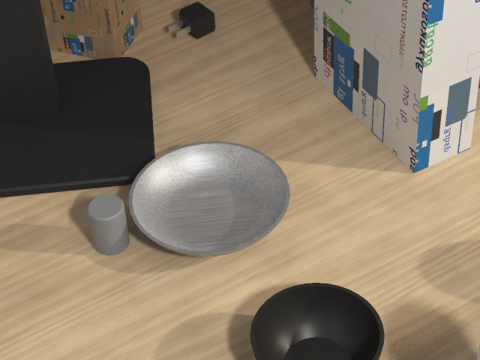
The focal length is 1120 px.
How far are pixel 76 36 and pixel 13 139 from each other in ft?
0.453

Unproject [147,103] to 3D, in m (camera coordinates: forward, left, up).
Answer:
(1.005, 0.083, 0.069)

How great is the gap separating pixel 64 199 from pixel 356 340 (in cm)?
28.4

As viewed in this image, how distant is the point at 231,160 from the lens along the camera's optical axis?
3.067 ft

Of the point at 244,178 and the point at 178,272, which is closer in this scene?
the point at 178,272

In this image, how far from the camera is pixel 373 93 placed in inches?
37.30

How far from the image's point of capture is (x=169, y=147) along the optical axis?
975 millimetres

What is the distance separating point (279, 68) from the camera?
1.049 m

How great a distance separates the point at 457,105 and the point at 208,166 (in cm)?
21.0

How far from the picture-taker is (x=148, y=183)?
0.915 m

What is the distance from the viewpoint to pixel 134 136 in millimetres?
972

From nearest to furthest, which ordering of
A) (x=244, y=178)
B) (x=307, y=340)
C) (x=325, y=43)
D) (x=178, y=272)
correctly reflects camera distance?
(x=307, y=340), (x=178, y=272), (x=244, y=178), (x=325, y=43)

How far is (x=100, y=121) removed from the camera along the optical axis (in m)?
0.989

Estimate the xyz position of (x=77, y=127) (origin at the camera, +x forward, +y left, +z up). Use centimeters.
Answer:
(98.5, 14.3, 4.6)

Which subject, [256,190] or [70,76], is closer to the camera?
[256,190]

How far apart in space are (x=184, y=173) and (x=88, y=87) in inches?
6.01

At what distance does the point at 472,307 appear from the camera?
2.723 ft
